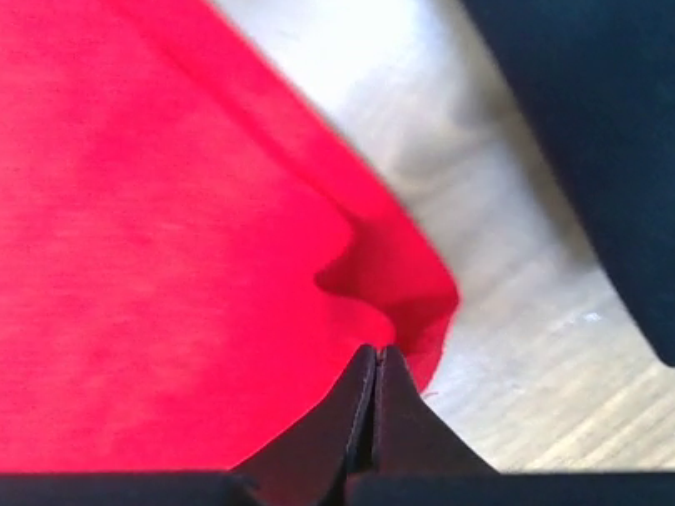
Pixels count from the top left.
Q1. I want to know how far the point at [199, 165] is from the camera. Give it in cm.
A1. 18.0 centimeters

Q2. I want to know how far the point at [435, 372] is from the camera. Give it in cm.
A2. 18.9 centimeters

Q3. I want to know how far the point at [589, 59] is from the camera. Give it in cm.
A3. 11.3 centimeters

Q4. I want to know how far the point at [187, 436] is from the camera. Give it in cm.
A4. 20.4 centimeters

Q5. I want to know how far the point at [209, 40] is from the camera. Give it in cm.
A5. 17.1 centimeters

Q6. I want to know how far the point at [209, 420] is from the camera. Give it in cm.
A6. 20.2 centimeters

